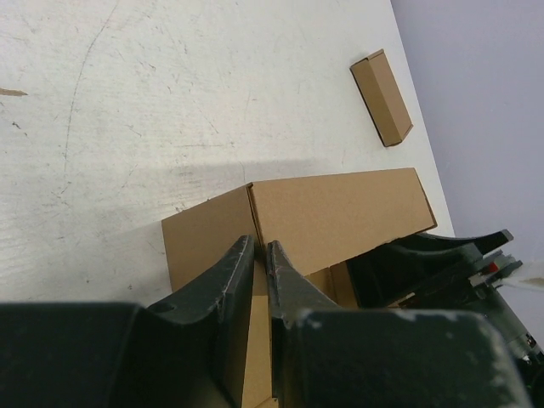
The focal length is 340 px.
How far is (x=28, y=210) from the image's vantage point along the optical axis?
162mm

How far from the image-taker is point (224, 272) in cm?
10.0

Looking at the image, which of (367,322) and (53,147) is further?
(53,147)

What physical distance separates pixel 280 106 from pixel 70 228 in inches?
8.85

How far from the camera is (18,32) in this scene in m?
0.175

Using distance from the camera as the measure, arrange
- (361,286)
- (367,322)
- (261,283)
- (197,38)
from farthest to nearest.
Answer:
1. (361,286)
2. (197,38)
3. (261,283)
4. (367,322)

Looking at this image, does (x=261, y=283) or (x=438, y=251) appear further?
(x=438, y=251)

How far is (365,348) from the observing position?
0.031 meters

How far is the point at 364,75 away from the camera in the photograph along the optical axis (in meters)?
0.469

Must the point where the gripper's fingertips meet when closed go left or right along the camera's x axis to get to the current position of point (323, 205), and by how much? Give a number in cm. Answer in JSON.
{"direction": "right", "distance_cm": 3.3}

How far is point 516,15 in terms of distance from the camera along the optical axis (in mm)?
621

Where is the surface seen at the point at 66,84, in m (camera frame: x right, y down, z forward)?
(-0.115, -0.070, 0.187)

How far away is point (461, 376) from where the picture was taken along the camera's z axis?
0.029 m

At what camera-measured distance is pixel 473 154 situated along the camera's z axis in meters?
0.697

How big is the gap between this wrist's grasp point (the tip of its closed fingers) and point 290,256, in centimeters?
1.6

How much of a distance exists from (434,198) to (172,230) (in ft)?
1.902

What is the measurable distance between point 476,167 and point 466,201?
0.075m

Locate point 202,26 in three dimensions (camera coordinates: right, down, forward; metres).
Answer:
(-0.056, -0.151, 0.276)

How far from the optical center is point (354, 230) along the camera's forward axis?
0.187 metres

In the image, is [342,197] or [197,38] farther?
[197,38]

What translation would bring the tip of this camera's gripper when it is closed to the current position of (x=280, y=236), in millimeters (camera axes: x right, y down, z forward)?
(10, -4, 3)

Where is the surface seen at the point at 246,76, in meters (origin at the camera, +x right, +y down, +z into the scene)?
(-0.022, -0.120, 0.304)

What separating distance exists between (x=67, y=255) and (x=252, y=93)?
20.6 cm

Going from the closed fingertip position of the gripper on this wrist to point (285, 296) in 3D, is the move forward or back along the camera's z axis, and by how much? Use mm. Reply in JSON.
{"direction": "back", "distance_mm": 67}

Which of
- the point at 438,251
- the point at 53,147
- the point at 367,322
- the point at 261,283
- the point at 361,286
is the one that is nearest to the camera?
the point at 367,322

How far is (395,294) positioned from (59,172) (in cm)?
25.0

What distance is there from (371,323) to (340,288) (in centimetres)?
29.4
